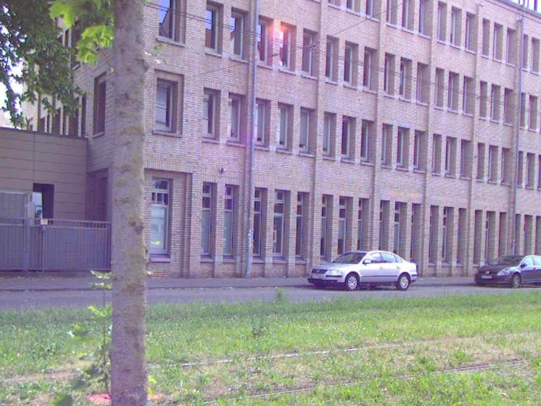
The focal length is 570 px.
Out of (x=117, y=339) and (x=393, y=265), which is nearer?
(x=117, y=339)

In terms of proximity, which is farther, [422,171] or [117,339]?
[422,171]

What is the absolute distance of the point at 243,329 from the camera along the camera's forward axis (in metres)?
8.58

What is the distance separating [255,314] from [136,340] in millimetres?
3718

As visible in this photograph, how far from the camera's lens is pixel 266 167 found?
24.3 meters

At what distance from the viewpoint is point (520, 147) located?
3633cm

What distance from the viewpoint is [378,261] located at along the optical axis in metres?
21.7

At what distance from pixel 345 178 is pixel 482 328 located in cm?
1699

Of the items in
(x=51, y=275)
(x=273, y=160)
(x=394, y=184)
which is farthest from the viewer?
(x=394, y=184)

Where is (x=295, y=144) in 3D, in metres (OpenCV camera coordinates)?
(1.00, -2.42, 25.52)

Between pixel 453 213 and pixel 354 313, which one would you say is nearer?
pixel 354 313

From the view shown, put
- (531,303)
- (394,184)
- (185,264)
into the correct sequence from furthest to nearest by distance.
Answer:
(394,184) → (185,264) → (531,303)

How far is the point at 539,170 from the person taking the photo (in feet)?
124

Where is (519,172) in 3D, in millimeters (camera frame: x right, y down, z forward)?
(14524, -1634, 36275)

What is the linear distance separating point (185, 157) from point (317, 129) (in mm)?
6893

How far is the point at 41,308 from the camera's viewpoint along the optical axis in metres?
9.91

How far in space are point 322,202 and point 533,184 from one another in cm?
1692

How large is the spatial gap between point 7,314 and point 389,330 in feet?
20.5

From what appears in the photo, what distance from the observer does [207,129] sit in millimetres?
23290

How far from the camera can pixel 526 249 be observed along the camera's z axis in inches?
1444

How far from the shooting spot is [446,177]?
31896mm

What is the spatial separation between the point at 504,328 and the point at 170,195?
13.9 meters

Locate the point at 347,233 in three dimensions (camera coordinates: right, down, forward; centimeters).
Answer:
(348, 138, 2739)
